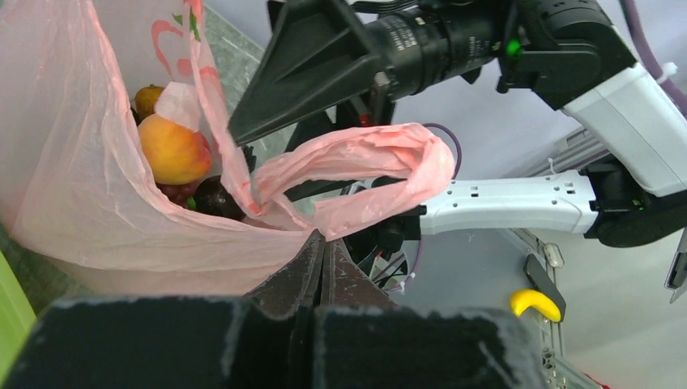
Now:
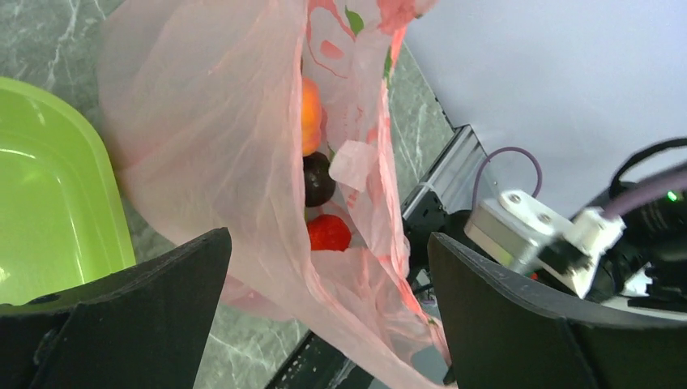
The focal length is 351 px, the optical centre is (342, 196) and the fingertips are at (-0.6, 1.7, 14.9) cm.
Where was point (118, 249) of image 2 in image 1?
[12, 305]
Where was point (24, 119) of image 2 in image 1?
out of view
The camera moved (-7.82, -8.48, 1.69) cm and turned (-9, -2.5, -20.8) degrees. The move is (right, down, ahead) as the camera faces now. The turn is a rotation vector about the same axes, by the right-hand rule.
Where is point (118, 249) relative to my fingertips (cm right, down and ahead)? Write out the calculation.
Same point in image 1: (12, 305)
Lens distortion: small
With the camera's turn undone = (12, 305) rotated by (9, 2.5, 20.8) degrees = (36, 131)
Disparity in y = 131 - 249 = -118 px
Pixels from centre = 131 - 196 = -65 px
Depth = (focal length · move down - pixels from centre · move ahead) / disparity = (351 · (-8.48) - (-65) · 1.69) / (-118) = (-2976.48 - (-109.85)) / (-118) = -2866.63 / (-118) = 24.3 cm
Right of the camera ≈ -15.7 cm
Down from the camera ≈ 3.7 cm
From the fingertips = (right, down, depth) - fingertips = (-15.7, 3.7, 24.3) - (-0.6, 1.7, 14.9) = (-15.1, 2.0, 9.4) cm
Would the fingertips close on that exact spot? no
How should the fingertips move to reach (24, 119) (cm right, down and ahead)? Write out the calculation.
Same point in image 1: out of view, so can't triangulate
Estimated depth ≈ 24.9 cm
Right of the camera ≈ -22.9 cm
Down from the camera ≈ -5.6 cm
From the fingertips = (right, down, depth) - fingertips = (-22.9, -5.6, 24.9) - (-0.6, 1.7, 14.9) = (-22.3, -7.3, 10.0) cm
Would the fingertips close on that exact spot? no
